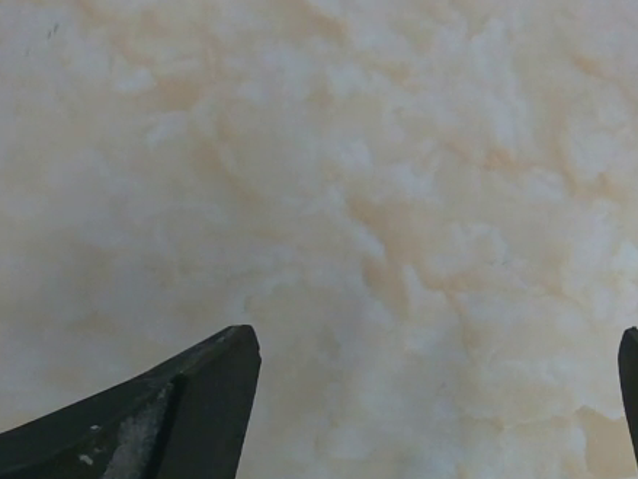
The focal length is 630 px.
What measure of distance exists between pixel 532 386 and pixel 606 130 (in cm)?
12.4

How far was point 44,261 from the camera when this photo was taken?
20.5 cm

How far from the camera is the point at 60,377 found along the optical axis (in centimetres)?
19.8

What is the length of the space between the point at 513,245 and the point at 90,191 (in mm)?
152

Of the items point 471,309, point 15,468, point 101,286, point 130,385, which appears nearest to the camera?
point 15,468

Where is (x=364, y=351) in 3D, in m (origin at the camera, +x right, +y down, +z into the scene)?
(0.016, 0.039, 0.220)

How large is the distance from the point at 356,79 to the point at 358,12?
0.096ft

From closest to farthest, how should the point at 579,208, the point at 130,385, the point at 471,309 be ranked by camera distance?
the point at 130,385
the point at 471,309
the point at 579,208

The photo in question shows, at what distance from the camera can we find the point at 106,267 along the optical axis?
0.684ft

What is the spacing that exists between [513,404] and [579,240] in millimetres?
76

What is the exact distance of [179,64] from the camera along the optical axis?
0.230 metres

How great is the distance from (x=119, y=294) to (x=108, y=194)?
0.106 feet

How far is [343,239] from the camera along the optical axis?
0.228 metres

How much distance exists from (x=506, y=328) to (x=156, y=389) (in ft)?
0.530

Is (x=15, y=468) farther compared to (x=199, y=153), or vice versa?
(x=199, y=153)

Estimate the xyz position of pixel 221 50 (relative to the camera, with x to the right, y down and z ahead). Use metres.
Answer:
(-0.033, -0.067, 0.235)

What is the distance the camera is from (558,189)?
25.5 cm

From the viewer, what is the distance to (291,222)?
0.226 m

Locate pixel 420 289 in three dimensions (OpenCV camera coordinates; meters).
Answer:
(0.038, 0.018, 0.230)

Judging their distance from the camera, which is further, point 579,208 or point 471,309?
point 579,208

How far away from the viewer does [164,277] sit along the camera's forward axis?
21.1 centimetres

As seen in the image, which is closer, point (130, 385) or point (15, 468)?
point (15, 468)

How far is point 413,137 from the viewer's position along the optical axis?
24.5cm
